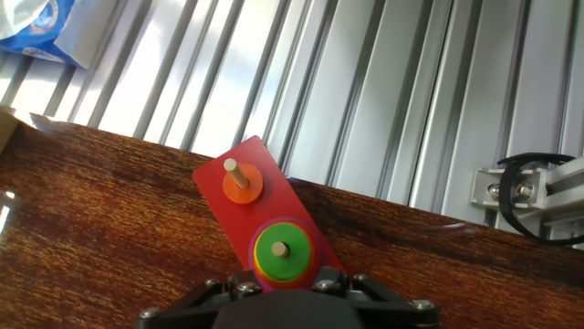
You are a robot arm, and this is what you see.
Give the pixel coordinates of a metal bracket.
[520, 197]
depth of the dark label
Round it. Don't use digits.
not in the image
